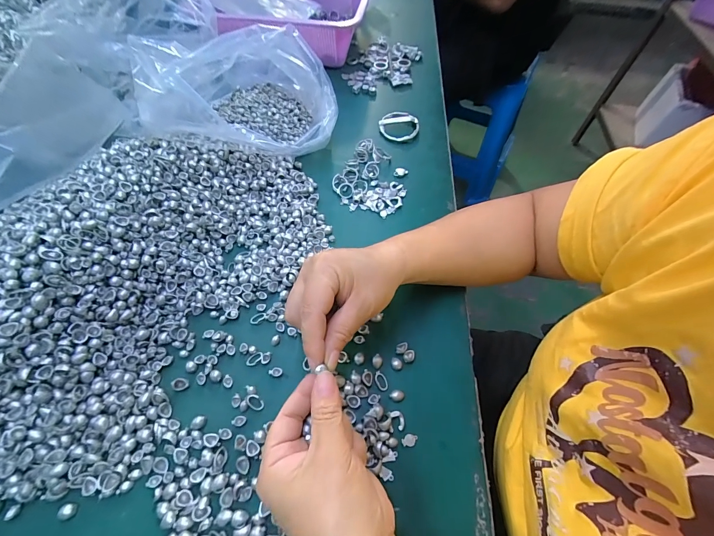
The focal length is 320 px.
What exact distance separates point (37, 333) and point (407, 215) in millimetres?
374

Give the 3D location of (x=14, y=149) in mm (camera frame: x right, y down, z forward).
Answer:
(-337, -117, 315)

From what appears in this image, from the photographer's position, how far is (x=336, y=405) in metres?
0.212

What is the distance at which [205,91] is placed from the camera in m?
0.408

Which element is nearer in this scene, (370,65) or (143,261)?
(143,261)

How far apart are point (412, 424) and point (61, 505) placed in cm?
27.1

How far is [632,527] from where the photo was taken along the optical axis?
0.553 feet

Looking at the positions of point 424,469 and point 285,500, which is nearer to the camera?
point 285,500

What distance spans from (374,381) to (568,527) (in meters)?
0.157

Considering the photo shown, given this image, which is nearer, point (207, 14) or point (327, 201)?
point (327, 201)

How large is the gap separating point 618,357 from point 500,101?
1.040 metres

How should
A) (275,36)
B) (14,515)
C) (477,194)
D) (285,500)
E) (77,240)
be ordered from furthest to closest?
(477,194) → (275,36) → (77,240) → (14,515) → (285,500)

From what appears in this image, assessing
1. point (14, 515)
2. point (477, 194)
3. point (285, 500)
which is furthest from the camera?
point (477, 194)

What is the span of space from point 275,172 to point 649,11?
2106 mm

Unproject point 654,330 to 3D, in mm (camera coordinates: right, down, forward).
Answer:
(177, 37, 190)

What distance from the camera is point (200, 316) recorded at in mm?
319

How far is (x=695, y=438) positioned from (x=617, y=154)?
0.214 meters

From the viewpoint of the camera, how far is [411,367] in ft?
0.981

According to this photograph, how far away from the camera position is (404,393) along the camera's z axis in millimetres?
285

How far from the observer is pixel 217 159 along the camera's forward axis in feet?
1.277

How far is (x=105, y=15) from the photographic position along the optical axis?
484 millimetres

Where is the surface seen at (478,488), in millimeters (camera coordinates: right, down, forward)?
(95, 173, 250)

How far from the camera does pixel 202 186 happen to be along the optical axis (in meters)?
0.375
